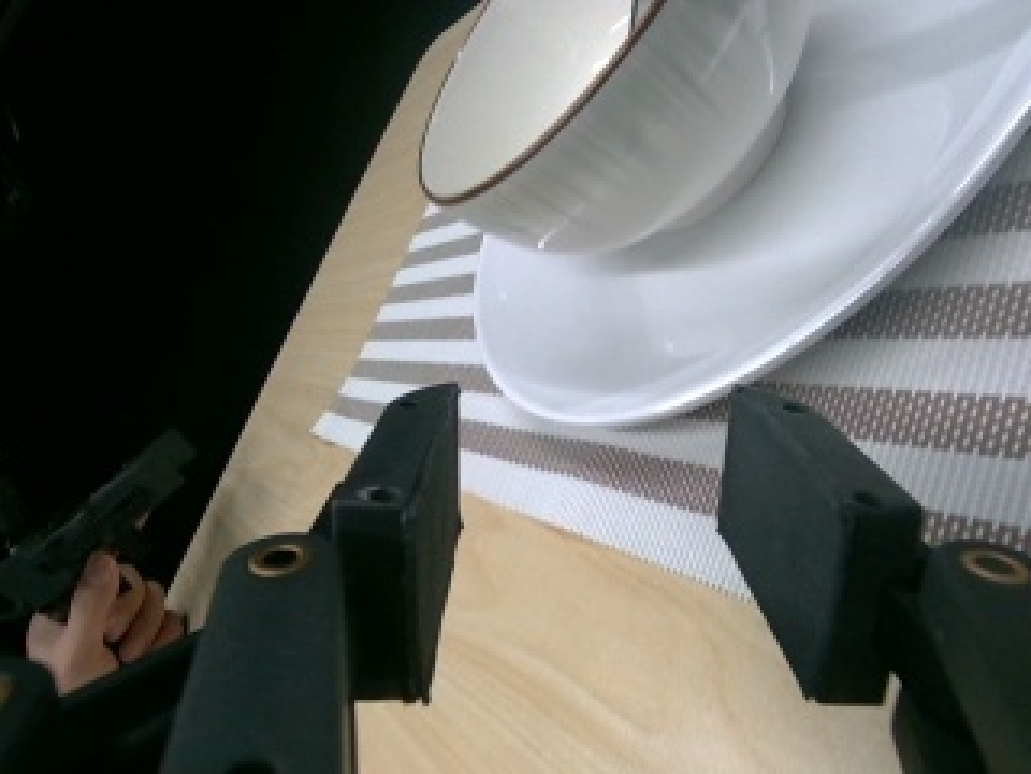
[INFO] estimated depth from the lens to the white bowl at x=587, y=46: 8.8 inches.
